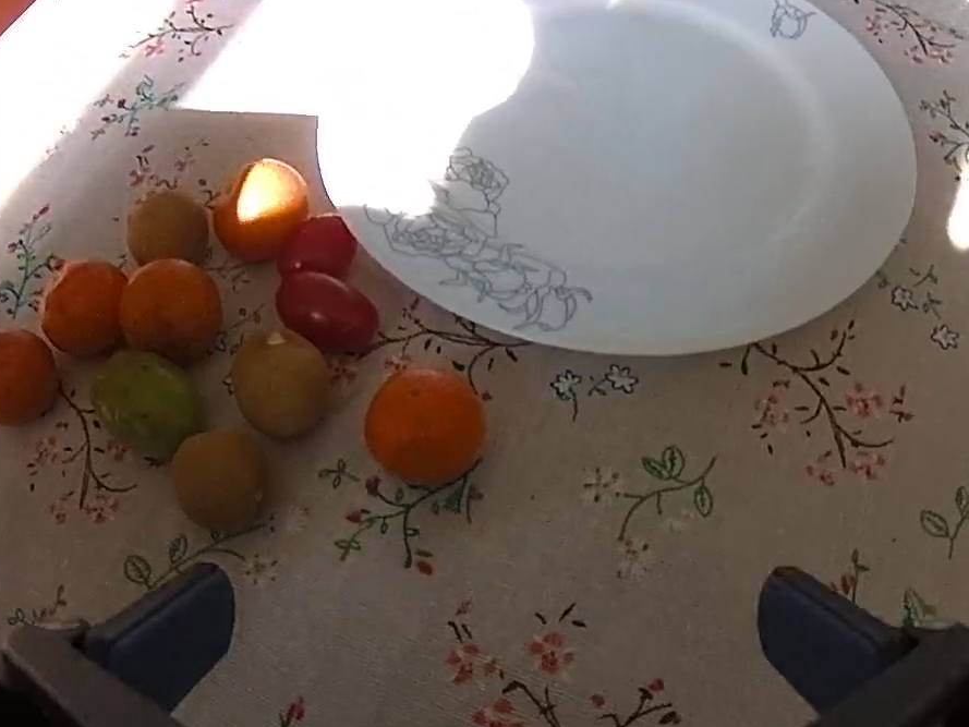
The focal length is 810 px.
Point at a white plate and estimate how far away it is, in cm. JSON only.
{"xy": [726, 141], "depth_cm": 26.4}
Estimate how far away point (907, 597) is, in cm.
18.7
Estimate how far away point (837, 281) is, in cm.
22.1
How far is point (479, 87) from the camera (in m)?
0.28
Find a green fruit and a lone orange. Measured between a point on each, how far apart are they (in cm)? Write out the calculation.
Green fruit: pixel (145, 402), depth ≈ 20.6 cm
Lone orange: pixel (423, 426), depth ≈ 19.6 cm
Difference in the image plane ≈ 7.7 cm
Depth difference = 20.6 - 19.6 = 1.0 cm
Straight-line distance = √(difference in the image plane² + depth difference²) = √(7.7² + 1.0²) = 7.8 cm
